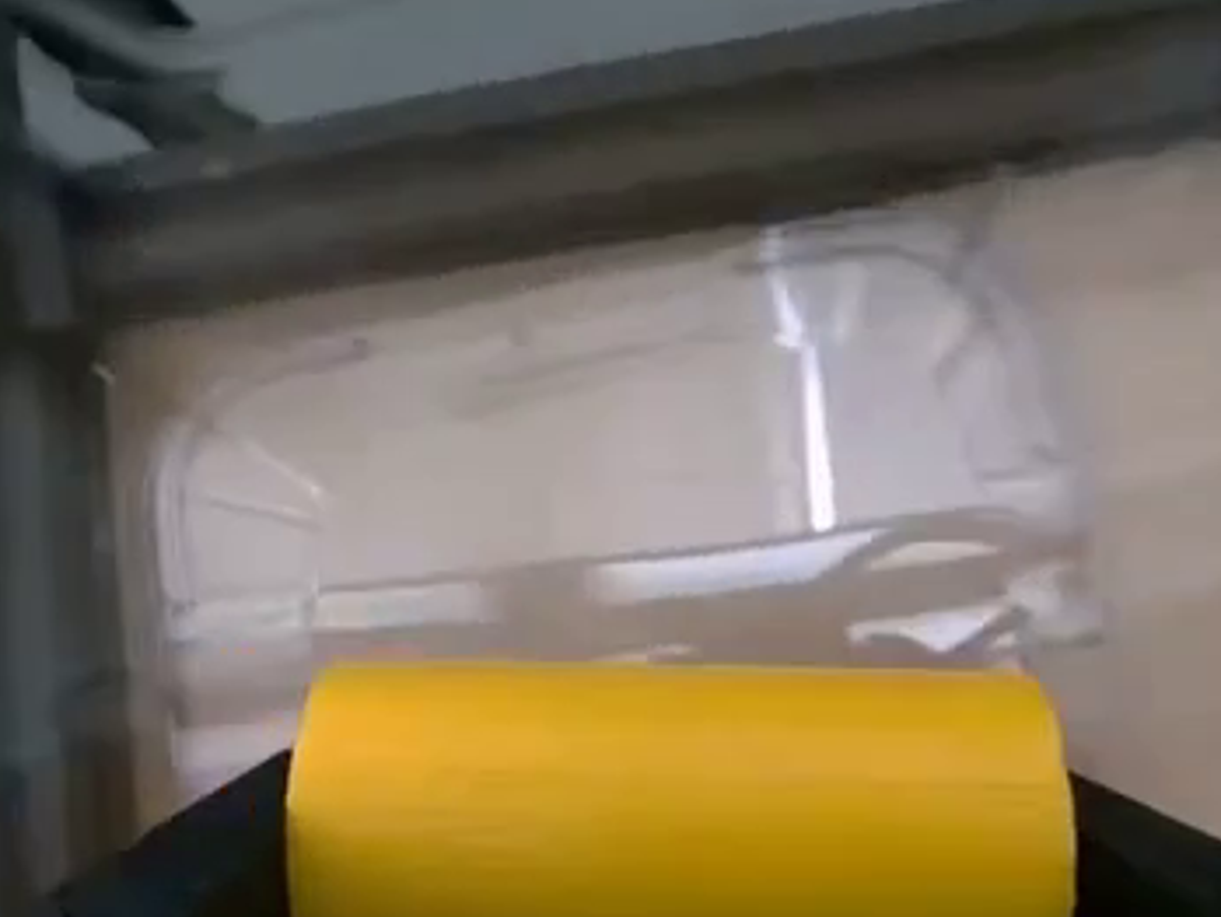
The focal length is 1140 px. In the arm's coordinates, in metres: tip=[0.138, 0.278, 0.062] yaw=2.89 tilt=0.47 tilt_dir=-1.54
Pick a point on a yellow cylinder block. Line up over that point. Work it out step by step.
Yellow cylinder block: at (676, 841)
Going straight down, the gripper lands at: (648, 822)
Offset right in the image ≈ 0.003 m
Offset up in the image ≈ 0.000 m
Image right, in the arm's axes = (cos(yaw), sin(yaw)) = (cos(2.89), sin(2.89)) = (-0.969, 0.249)
Image up, in the arm's axes = (-sin(yaw), cos(yaw)) = (-0.249, -0.969)
Move = offset right · image right + offset up · image up = 0.003 · (-0.969, 0.249) + 0.000 · (-0.249, -0.969) = (-0.003, 0.001) m
Target = tip + move = (0.138, 0.278) + (-0.003, 0.001) = (0.135, 0.279) m
Distance to move = √((-0.003)² + 0.001²) = 0.003 m
Lined up to begin with (within 0.02 m)? 0.003 < 0.02, so yes
